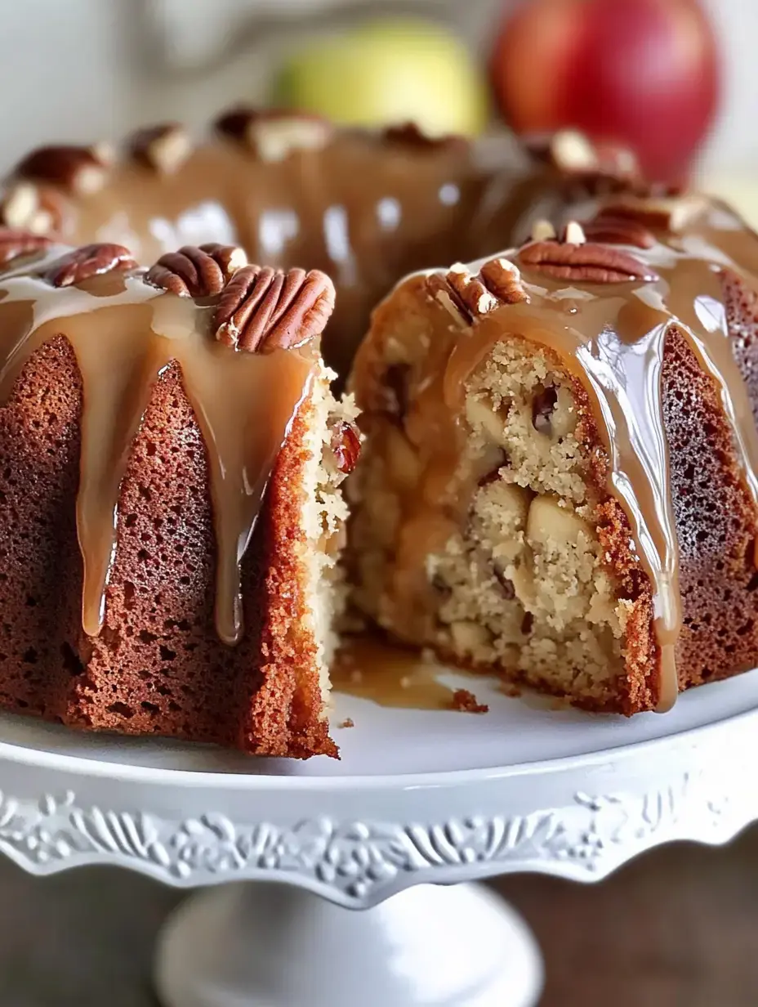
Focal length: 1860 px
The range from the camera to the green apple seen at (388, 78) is 65 cm.
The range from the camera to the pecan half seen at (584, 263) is 41 cm.
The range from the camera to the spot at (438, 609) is 44 cm.
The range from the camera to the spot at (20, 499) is 40 cm.
